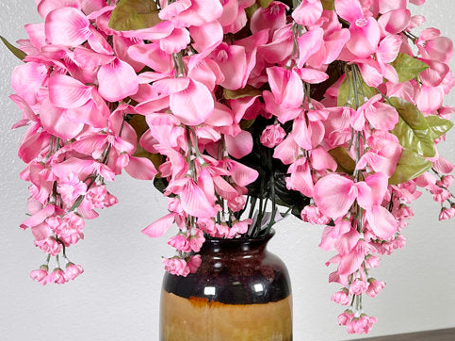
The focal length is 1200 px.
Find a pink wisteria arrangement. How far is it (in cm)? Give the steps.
Location: (231, 81)
Edges: (31, 24), (449, 164)
Apparent span = sqrt((449 - 31)^2 + (164 - 24)^2) = 441 px
Real span: about 35.5 cm
Distance from the camera = focal length * real span / apparent span = 1200 * 35.5 / 441 = 96.6 cm
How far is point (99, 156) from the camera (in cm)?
94.4
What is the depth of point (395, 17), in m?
1.005
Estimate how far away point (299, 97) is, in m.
0.957
